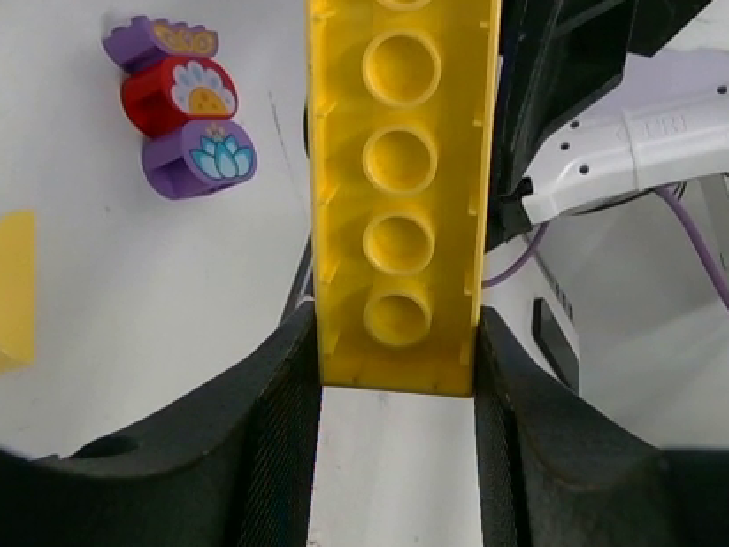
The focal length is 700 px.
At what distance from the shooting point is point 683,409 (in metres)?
1.318

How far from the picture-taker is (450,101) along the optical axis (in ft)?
0.384

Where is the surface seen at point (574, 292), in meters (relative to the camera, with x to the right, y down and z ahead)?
(0.349, 0.033, 1.129)

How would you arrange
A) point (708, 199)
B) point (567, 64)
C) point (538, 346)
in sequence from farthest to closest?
1. point (538, 346)
2. point (708, 199)
3. point (567, 64)

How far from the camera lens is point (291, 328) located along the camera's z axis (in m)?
0.128

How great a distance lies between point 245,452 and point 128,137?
34.6 centimetres

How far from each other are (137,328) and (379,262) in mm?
269

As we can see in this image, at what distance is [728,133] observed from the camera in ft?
1.412

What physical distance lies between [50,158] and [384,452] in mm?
326

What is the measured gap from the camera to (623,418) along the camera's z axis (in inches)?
53.96

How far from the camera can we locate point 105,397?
0.343 m

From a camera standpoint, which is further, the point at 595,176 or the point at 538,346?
the point at 538,346

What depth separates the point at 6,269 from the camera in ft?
0.923

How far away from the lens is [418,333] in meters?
0.134

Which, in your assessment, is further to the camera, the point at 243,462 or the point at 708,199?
the point at 708,199

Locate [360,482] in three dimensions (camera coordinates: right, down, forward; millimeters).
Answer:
(-2, 149, 508)

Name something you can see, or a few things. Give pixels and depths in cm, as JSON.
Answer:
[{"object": "long yellow plate", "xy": [400, 107], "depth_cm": 11.5}]

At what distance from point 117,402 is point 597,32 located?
0.924ft
